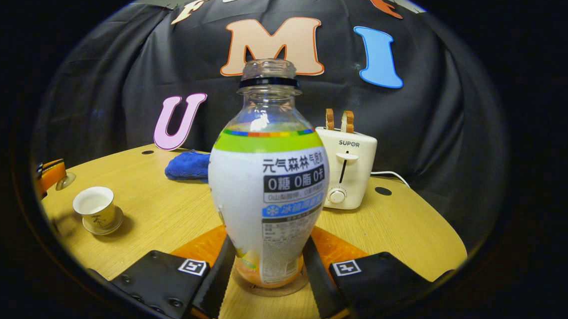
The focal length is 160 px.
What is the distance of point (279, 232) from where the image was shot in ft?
0.23

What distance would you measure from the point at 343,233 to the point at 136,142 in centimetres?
82.7

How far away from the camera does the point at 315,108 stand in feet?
1.33

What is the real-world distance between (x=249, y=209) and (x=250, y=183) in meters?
0.01

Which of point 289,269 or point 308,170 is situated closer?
point 308,170

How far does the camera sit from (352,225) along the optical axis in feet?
0.65

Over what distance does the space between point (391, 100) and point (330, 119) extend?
23.9cm

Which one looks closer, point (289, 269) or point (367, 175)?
point (289, 269)

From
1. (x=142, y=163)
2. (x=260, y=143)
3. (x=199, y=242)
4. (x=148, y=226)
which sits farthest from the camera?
(x=142, y=163)

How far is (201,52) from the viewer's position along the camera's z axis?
42.2 cm

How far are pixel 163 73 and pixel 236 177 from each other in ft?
2.49

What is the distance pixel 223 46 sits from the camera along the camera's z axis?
15.64 inches

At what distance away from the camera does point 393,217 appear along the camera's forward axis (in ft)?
0.68

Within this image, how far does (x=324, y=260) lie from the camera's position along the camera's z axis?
80 mm

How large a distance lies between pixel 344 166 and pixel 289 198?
17.3 cm

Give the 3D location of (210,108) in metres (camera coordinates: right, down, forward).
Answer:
(-0.245, -0.197, 0.480)

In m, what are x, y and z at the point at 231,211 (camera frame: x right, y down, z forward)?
(-0.024, 0.028, 0.070)

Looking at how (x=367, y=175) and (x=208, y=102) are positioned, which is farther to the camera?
(x=208, y=102)

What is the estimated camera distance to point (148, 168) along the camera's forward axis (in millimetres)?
300

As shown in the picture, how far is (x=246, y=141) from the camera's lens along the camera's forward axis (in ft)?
0.22

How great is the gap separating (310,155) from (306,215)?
0.03 meters

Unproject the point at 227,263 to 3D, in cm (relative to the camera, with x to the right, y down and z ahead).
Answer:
(-3.6, 8.0, 8.2)

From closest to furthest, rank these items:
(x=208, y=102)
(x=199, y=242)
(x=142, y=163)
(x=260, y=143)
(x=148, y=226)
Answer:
(x=260, y=143) < (x=199, y=242) < (x=148, y=226) < (x=142, y=163) < (x=208, y=102)
